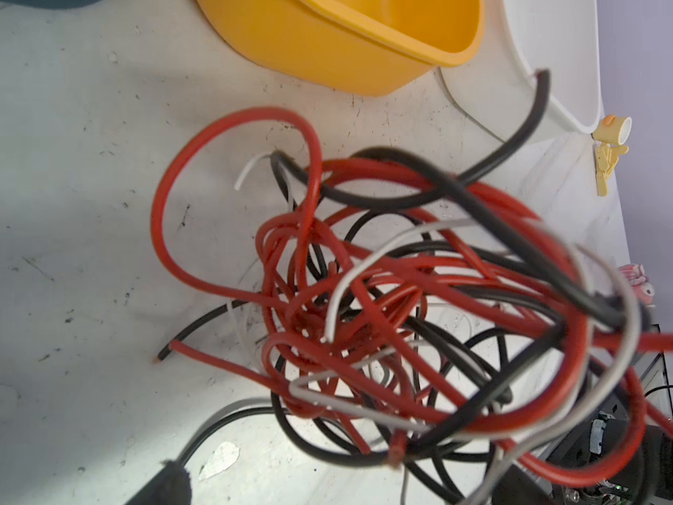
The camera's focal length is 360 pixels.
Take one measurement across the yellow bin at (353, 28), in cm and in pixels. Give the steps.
Physical span ≈ 14.5 cm
Opposite edges: (217, 30), (481, 30)
Span in the image = 481 - 217 = 264 px
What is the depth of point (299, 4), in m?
0.140
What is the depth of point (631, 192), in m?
0.581
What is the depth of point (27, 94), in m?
0.134
